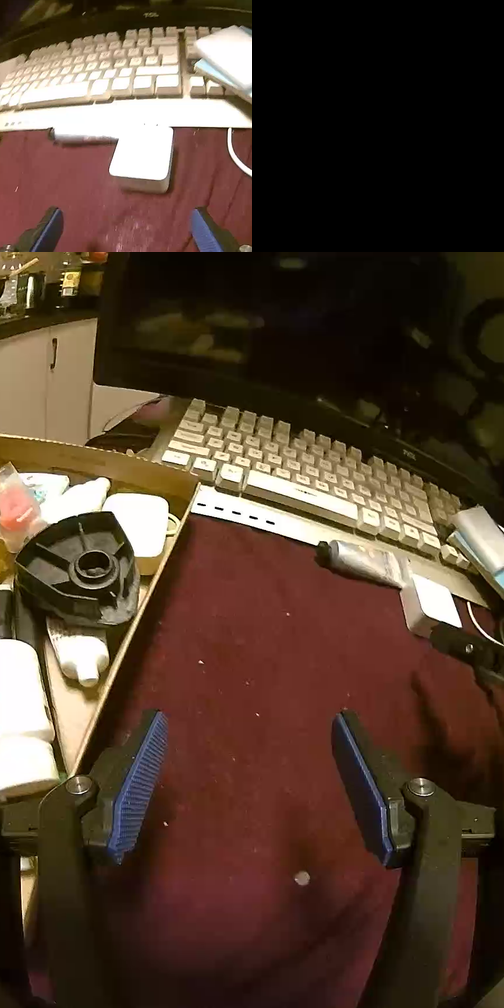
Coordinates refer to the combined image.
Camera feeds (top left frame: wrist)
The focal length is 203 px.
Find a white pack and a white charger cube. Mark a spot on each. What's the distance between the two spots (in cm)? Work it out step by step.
White pack: at (240, 56), depth ≈ 15.7 cm
White charger cube: at (142, 162), depth ≈ 15.2 cm
Difference in the image plane ≈ 14.0 cm
Depth difference = 15.7 - 15.2 = 0.5 cm
Straight-line distance = sqrt(difference in the image plane^2 + depth difference^2) = sqrt(14.0^2 + 0.5^2) = 14.0 cm
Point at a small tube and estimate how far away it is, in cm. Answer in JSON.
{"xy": [83, 138], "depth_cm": 19.7}
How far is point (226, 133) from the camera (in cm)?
17.7
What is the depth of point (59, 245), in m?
0.146
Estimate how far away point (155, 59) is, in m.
0.213
